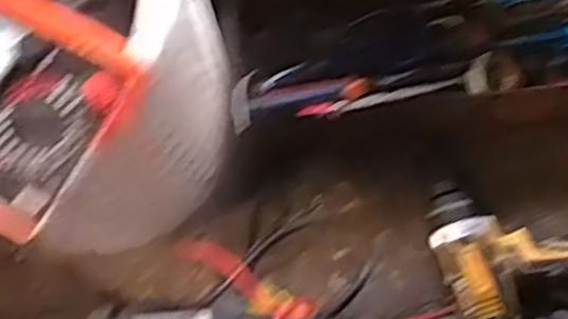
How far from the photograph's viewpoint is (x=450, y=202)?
0.78 metres

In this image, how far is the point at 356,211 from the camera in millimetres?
808

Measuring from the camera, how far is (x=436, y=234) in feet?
2.50

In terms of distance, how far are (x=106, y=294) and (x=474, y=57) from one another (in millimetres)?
489

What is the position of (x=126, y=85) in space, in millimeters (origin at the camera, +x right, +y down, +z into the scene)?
(-99, -47, 455)

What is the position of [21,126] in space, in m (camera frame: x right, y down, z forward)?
(-0.163, -0.020, 0.450)

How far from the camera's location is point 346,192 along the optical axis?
0.81 meters

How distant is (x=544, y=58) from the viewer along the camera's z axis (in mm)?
778

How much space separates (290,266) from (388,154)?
16.4cm

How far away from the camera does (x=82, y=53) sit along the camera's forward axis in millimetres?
470

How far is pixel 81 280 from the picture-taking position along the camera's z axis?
0.85 meters

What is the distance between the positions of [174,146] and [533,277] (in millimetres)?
402

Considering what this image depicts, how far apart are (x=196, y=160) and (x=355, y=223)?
0.736 ft

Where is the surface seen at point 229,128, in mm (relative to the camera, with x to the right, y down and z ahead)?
(-53, -30, 694)

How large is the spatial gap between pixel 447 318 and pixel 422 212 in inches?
4.59

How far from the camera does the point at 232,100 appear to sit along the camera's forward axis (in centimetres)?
70.9

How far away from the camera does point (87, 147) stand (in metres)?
0.44

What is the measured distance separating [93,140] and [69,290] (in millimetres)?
463
